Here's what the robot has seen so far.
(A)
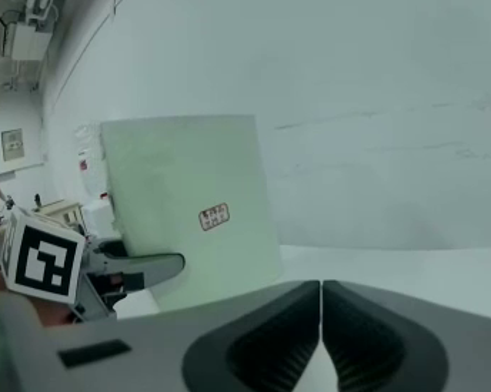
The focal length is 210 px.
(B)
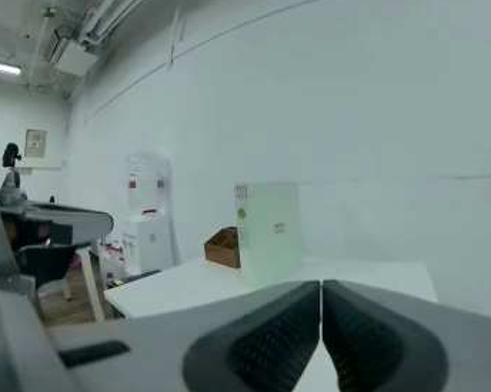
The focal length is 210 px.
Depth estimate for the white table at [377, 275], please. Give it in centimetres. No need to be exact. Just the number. 60
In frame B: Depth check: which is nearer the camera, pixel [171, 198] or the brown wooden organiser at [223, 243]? brown wooden organiser at [223, 243]
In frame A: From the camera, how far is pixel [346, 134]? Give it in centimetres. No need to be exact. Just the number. 55
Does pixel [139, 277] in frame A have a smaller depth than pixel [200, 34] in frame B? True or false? true
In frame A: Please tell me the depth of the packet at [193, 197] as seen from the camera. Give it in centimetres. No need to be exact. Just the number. 31
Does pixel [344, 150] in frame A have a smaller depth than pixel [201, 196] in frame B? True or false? true
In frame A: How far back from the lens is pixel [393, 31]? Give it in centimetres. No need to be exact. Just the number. 38
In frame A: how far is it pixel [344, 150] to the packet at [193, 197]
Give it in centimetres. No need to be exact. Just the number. 46
